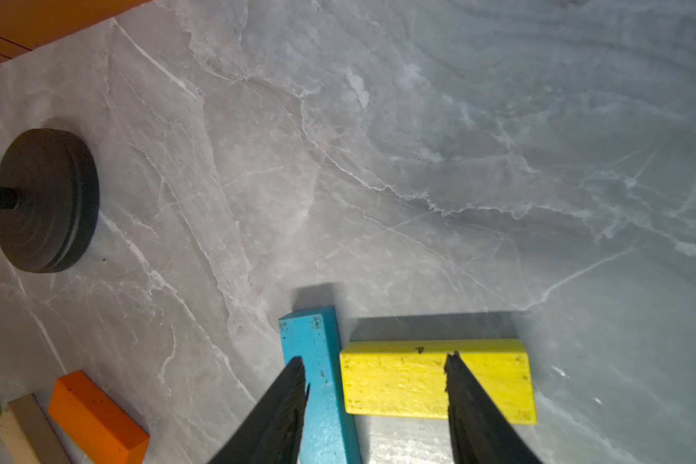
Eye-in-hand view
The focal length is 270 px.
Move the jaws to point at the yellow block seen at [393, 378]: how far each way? 8 mm right; 37 mm down
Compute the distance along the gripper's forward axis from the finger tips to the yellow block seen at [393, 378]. 24 mm
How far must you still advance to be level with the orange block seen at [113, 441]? 40 mm
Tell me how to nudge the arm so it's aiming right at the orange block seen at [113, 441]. 185 mm left; 127 mm down
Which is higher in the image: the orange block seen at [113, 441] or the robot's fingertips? the robot's fingertips
